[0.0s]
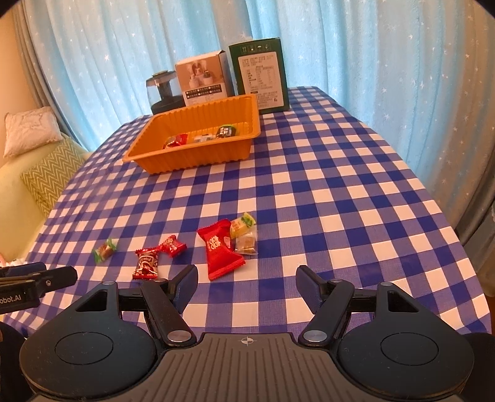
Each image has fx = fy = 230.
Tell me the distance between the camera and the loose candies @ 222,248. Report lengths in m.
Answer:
0.258 m.
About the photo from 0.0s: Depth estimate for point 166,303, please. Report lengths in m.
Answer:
0.074 m.
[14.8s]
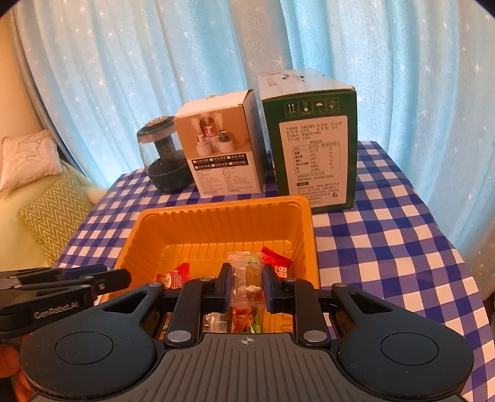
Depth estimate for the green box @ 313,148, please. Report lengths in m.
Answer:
0.304 m.
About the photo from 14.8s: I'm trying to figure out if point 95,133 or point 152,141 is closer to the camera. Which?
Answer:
Point 152,141.
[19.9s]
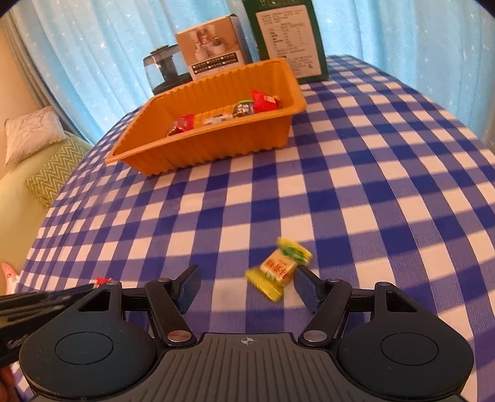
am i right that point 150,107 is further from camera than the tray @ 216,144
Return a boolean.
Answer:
True
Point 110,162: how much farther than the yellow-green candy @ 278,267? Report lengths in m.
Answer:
0.106 m.
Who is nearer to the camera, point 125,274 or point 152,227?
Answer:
Point 125,274.
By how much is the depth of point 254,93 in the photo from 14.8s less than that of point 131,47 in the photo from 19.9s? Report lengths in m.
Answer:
0.292 m.
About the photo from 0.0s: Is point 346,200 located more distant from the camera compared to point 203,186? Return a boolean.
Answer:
False
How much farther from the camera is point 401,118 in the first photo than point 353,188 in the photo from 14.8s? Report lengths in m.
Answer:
0.373 m.
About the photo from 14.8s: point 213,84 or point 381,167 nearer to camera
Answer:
Point 381,167.
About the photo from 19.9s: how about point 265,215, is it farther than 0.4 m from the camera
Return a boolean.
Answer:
False
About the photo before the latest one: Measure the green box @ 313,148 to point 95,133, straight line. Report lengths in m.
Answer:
1.136 m.
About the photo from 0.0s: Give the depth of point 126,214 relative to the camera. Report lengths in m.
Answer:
0.380 m.
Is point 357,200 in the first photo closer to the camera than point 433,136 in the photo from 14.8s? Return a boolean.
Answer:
True
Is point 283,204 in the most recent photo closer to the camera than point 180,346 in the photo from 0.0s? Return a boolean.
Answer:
False
